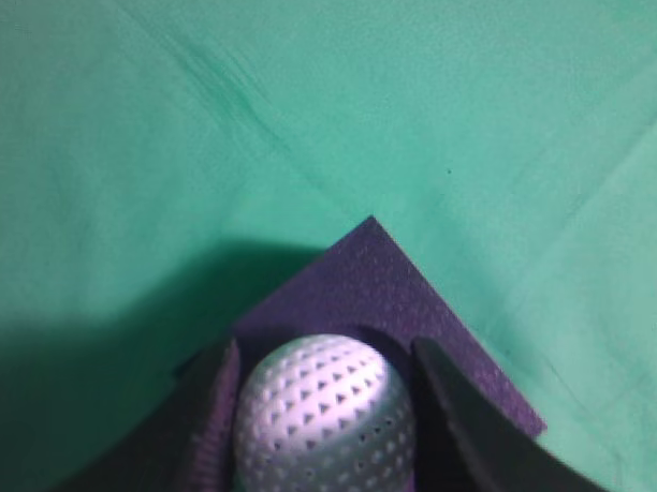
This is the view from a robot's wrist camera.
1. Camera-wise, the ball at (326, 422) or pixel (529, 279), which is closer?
Going with the ball at (326, 422).
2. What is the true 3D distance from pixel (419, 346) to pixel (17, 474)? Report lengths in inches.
That's roughly 9.1in.
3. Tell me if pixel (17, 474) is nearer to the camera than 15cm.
No.
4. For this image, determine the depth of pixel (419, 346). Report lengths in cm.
Roughly 11.3cm.
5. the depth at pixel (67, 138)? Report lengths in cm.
Its depth is about 28.7cm.
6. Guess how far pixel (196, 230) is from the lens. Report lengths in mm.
That's 268mm.
